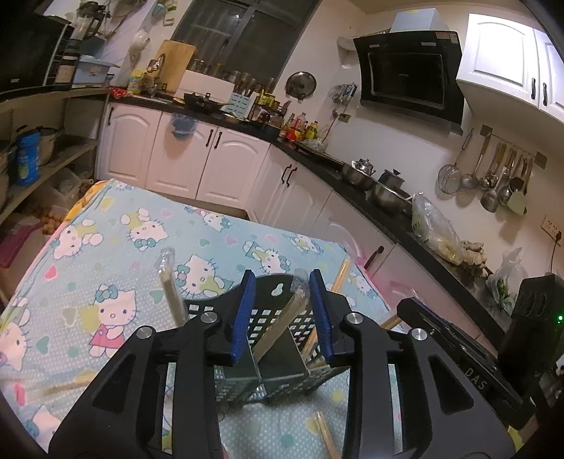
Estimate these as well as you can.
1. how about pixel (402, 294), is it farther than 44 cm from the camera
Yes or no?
yes
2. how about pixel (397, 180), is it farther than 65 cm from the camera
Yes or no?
yes
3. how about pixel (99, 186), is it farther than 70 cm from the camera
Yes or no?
no
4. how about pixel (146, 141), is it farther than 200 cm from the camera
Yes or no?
no
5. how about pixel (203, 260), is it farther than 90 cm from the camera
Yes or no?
no
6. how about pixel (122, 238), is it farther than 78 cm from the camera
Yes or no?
no
